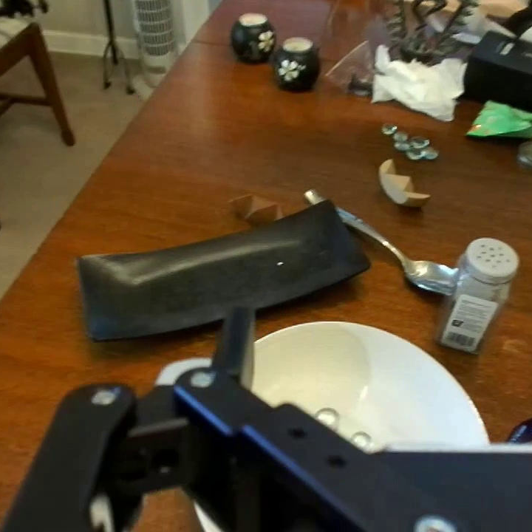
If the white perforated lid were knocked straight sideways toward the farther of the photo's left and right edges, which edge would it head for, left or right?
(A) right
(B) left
(B) left
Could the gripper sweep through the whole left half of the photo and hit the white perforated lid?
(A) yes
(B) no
(B) no
